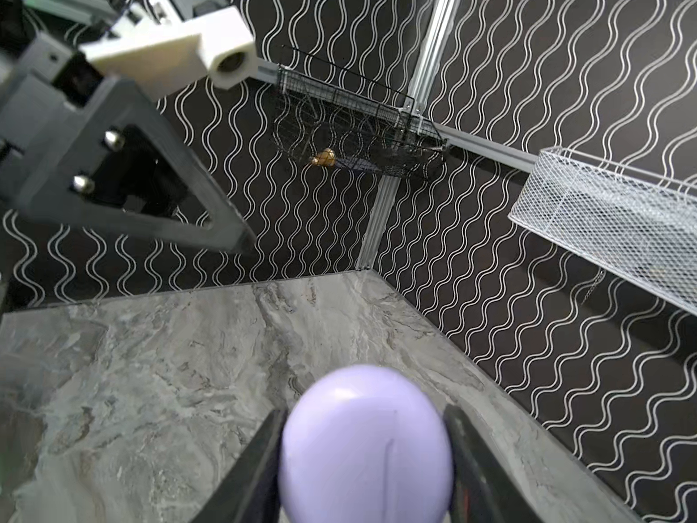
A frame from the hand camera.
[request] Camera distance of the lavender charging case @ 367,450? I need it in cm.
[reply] 7.6 centimetres
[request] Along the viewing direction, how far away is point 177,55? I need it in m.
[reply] 0.169 metres
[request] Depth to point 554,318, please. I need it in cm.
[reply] 55.0 centimetres
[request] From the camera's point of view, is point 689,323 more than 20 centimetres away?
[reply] Yes
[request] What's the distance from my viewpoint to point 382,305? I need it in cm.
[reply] 73.5 centimetres
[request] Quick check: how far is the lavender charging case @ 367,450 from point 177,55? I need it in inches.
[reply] 8.0 inches
